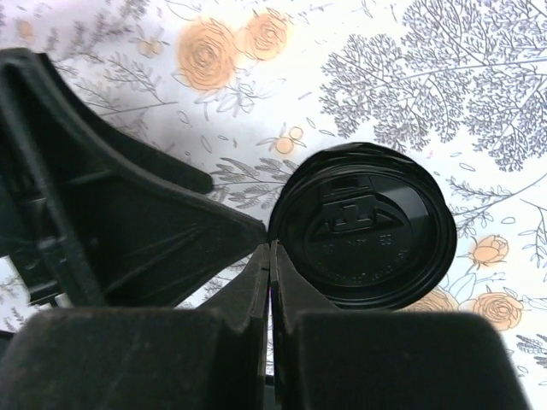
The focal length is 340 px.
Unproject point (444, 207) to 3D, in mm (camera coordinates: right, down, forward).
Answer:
(85, 0, 168)

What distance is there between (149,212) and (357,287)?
0.127 m

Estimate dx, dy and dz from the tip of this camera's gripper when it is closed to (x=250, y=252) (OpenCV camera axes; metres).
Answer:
(-0.010, 0.002, 0.015)

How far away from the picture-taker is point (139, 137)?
245 millimetres

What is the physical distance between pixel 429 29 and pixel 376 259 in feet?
0.425

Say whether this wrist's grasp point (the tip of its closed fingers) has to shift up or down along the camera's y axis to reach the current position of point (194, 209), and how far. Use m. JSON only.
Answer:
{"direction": "up", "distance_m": 0.019}

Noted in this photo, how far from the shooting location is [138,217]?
0.124 metres

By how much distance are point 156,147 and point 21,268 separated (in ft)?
0.457

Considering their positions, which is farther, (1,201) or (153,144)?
(153,144)

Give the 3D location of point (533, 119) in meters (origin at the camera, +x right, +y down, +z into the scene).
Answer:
(0.139, -0.048, 0.177)

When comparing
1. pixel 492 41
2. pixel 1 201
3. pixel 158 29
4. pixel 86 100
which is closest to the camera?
pixel 1 201

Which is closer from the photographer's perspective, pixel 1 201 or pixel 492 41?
pixel 1 201

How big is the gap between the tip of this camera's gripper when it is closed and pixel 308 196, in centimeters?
4.1

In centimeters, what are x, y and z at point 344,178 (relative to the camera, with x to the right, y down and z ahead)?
(3.6, -1.5, 17.0)

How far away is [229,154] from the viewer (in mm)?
229

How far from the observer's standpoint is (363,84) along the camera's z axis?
7.73 inches

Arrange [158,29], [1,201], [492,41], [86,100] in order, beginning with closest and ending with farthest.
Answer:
[1,201] < [492,41] < [158,29] < [86,100]

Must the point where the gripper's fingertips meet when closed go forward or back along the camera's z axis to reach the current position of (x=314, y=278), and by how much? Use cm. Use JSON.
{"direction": "forward", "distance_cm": 4.5}

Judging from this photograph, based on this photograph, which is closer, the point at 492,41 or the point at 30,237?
the point at 30,237

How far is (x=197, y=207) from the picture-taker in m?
0.137

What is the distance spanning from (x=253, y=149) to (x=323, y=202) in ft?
0.237

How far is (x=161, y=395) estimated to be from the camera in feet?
0.097

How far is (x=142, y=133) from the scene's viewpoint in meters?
0.244

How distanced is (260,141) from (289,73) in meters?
0.046

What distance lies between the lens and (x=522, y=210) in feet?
0.615

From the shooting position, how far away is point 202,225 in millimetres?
142

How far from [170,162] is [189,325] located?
0.195 m
